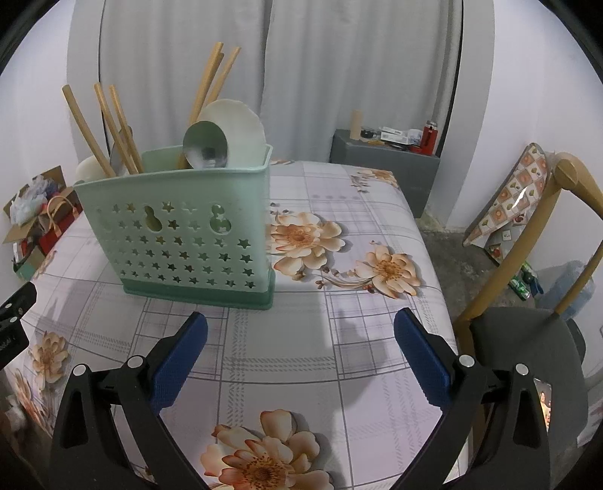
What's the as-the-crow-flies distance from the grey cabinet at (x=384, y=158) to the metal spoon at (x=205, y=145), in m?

1.030

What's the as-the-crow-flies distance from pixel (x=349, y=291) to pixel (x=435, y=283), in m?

0.132

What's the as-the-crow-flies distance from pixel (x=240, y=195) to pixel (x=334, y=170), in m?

0.409

